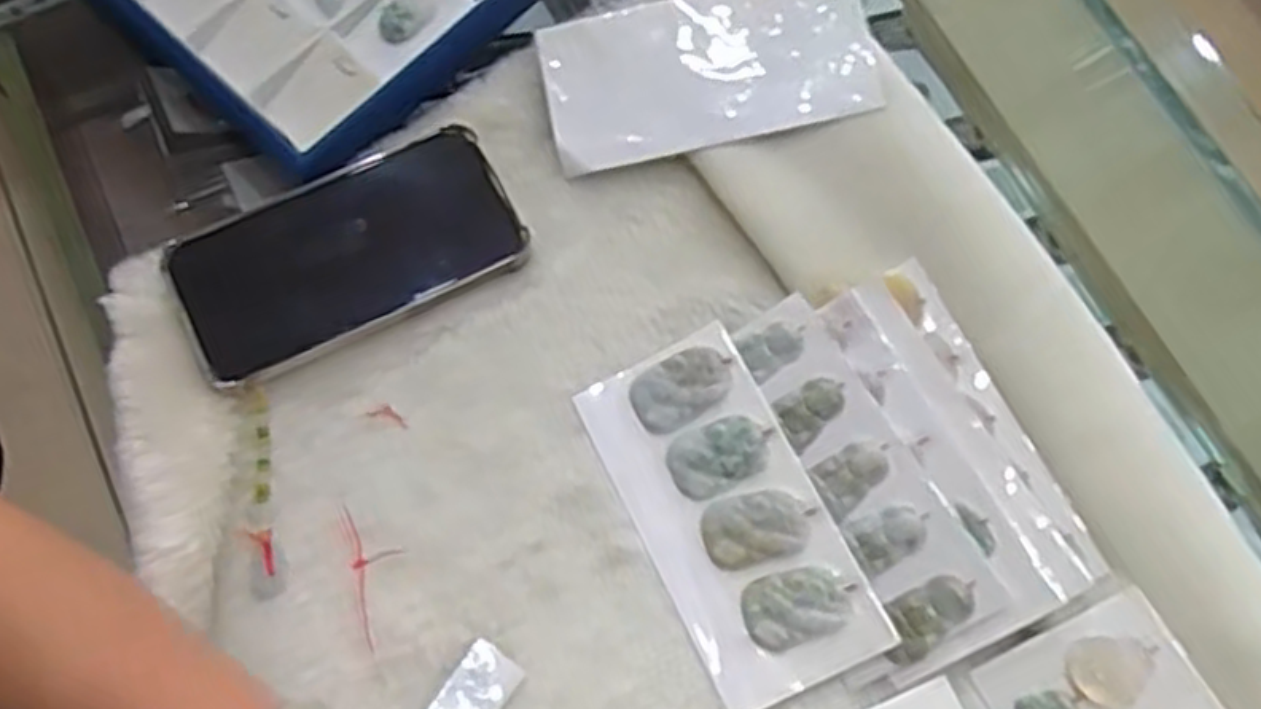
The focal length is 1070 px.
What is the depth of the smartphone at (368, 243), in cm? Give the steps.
Edge pixels: (186, 322), (501, 184)
True size parallel to the image plane ~ 16.3 cm
Size in pixels = sqrt((501 - 186)**2 + (322 - 184)**2) = 344 px
Depth = focal length * true size / size in pixels = 1070 * 16.3 / 344 = 50.7 cm
